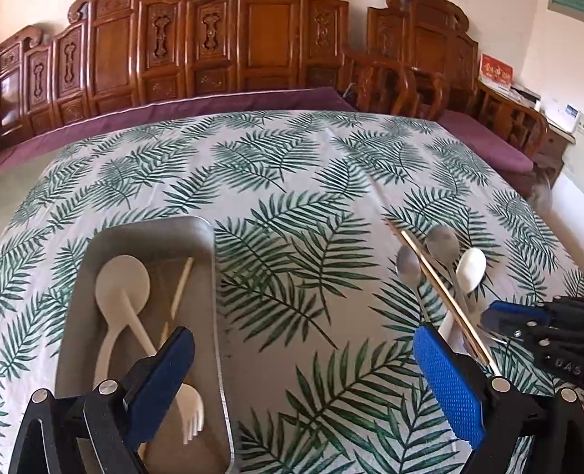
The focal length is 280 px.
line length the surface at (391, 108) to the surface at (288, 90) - 49.5 cm
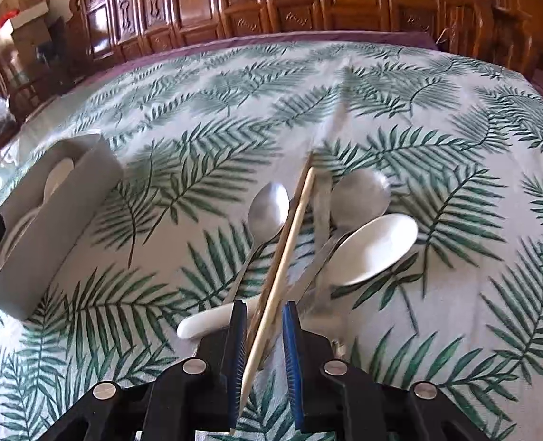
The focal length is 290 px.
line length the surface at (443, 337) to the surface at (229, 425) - 12.9 cm
